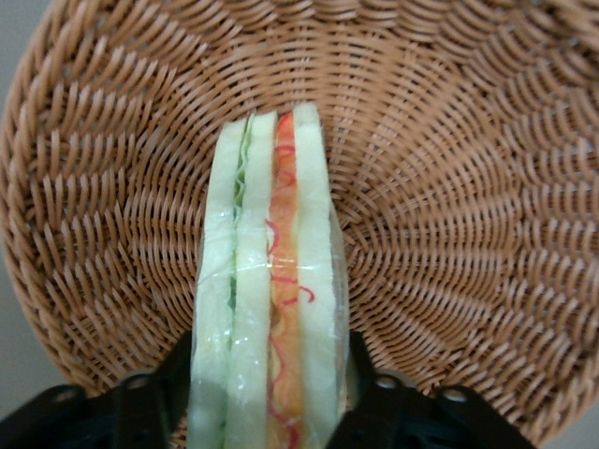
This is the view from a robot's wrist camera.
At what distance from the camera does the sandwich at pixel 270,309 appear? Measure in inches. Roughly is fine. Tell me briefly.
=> Looks like 5 inches.
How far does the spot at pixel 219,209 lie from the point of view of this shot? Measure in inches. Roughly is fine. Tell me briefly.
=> The camera is 6 inches from the spot at pixel 219,209.
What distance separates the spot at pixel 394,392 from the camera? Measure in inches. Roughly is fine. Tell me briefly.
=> Around 4 inches.
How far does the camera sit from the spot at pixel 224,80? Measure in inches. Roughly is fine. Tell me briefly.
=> Roughly 7 inches from the viewpoint.
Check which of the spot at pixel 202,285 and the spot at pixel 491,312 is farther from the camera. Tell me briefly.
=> The spot at pixel 491,312 is the farther one.
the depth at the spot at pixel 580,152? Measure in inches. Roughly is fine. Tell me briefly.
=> It's 6 inches away.
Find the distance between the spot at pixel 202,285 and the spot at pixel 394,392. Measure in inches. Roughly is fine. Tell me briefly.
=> 3 inches
